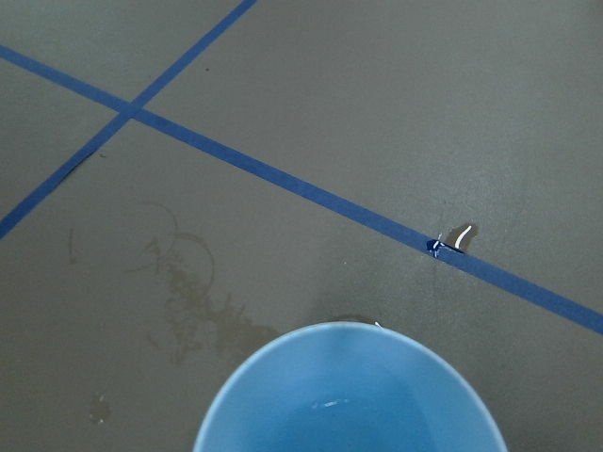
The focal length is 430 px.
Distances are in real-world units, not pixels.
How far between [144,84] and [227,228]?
13.5cm

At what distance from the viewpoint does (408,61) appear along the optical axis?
304mm

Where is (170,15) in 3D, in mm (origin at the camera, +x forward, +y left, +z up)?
(340, 103, 164)

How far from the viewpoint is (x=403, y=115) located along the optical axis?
0.278 m

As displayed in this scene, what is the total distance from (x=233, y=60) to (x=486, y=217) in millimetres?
201

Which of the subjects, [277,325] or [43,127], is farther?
[43,127]

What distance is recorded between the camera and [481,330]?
0.205 metres

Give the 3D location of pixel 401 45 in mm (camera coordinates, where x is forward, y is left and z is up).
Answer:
(313, -72, 129)

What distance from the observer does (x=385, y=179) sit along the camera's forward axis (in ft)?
0.826

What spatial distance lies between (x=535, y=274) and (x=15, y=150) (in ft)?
1.018

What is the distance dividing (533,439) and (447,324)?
57mm

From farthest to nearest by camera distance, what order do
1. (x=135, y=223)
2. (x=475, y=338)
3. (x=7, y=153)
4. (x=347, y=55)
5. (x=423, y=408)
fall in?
(x=347, y=55), (x=7, y=153), (x=135, y=223), (x=475, y=338), (x=423, y=408)

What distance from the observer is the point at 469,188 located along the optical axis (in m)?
0.246

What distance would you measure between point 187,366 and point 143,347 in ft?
0.078

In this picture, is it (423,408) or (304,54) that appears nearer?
(423,408)

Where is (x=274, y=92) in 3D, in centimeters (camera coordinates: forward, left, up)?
(29.2, 1.8, 8.9)

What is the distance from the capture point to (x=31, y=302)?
21.9cm

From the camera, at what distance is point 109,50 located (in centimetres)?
32.0

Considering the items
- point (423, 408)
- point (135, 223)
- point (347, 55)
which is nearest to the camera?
point (423, 408)

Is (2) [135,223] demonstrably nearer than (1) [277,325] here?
No

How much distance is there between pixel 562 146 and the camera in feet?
0.855

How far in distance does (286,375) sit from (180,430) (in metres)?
0.067

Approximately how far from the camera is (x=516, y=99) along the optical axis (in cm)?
28.2
